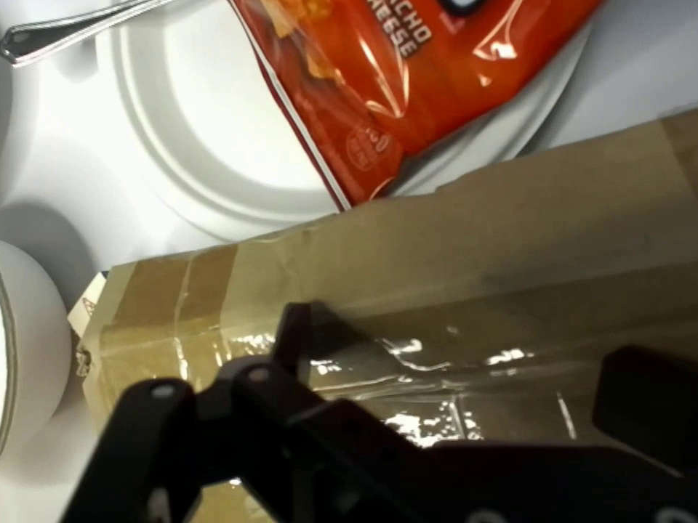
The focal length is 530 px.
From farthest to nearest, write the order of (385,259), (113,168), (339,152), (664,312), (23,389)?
(113,168) > (23,389) > (339,152) > (385,259) > (664,312)

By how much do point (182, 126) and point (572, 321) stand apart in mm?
198

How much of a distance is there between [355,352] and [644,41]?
148mm

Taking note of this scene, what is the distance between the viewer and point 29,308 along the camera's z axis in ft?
0.792

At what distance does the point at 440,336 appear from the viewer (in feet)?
0.474

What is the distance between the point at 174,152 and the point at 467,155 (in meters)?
0.136

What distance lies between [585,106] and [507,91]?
44 millimetres

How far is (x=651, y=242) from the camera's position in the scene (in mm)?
125

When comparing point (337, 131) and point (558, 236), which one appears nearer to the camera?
point (558, 236)

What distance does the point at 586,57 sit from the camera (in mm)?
193

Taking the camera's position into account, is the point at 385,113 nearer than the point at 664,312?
No

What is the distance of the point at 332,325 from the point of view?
0.502 feet

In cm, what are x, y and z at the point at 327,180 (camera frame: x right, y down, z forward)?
(-0.8, -3.2, 20.9)

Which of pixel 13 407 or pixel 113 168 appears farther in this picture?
pixel 113 168

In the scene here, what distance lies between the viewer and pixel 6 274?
23.8cm

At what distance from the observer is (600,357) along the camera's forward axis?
0.133 meters

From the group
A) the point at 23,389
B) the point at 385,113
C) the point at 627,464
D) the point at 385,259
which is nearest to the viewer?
the point at 627,464

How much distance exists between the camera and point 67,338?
0.273 metres

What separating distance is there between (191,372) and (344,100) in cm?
11.2

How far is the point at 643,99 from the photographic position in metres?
0.187

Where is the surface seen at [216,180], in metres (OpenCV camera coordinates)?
(-0.060, -0.037, 0.243)

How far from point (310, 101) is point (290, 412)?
148 mm

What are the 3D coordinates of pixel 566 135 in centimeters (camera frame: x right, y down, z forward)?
(8.0, -4.6, 19.6)
